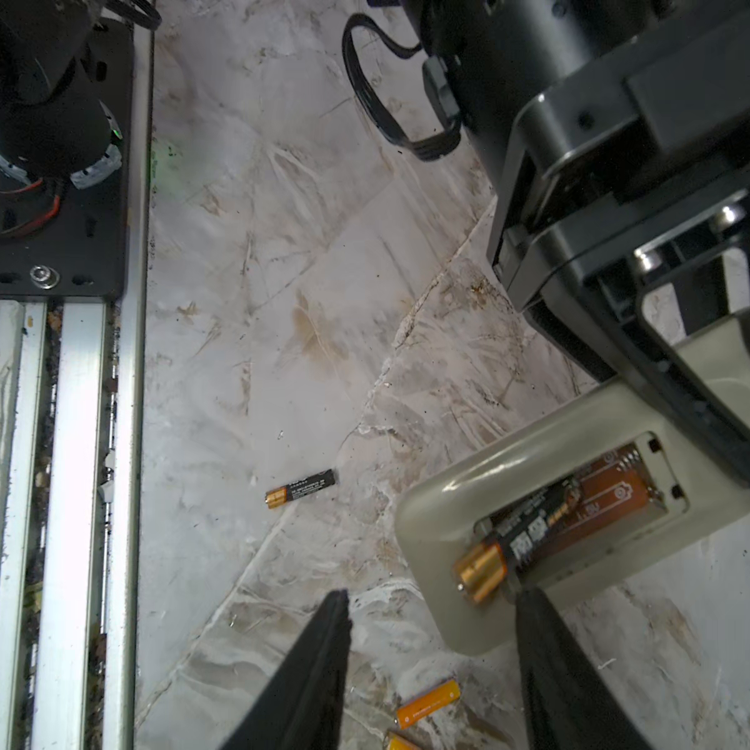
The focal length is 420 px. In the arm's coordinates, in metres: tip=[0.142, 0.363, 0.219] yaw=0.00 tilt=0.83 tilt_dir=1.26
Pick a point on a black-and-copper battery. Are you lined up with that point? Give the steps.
Black-and-copper battery: at (509, 545)
Where the gripper would land if lowered straight down: (332, 548)
Offset right in the image ≈ 0.027 m
Offset up in the image ≈ 0.011 m
Image right, in the arm's axes = (cos(yaw), sin(yaw)) = (cos(0.00), sin(0.00)) = (1.000, 0.000)
Image up, in the arm's axes = (-sin(yaw), cos(yaw)) = (0.000, 1.000)
Move = offset right * image right + offset up * image up = 0.027 * (1.000, 0.000) + 0.011 * (0.000, 1.000) = (0.027, 0.011) m
New position = tip + move = (0.142, 0.363) + (0.027, 0.011) = (0.169, 0.374) m
Length of the move = sqrt(0.027^2 + 0.011^2) = 0.029 m
Lined up (within 0.02 m)? 0.029 >= 0.02, so no
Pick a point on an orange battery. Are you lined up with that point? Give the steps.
Orange battery: at (442, 694)
Where the gripper would land if lowered straight down: (332, 548)
Offset right in the image ≈ 0.074 m
Offset up in the image ≈ -0.084 m
Image right, in the arm's axes = (cos(yaw), sin(yaw)) = (cos(0.00), sin(0.00)) = (1.000, 0.000)
Image up, in the arm's axes = (-sin(yaw), cos(yaw)) = (0.000, 1.000)
Move = offset right * image right + offset up * image up = 0.074 * (1.000, 0.000) + (-0.084) * (0.000, 1.000) = (0.074, -0.084) m
New position = tip + move = (0.142, 0.363) + (0.074, -0.084) = (0.216, 0.279) m
Length of the move = sqrt(0.074^2 + (-0.084)^2) = 0.112 m
Lined up (within 0.02 m)? 0.112 >= 0.02, so no
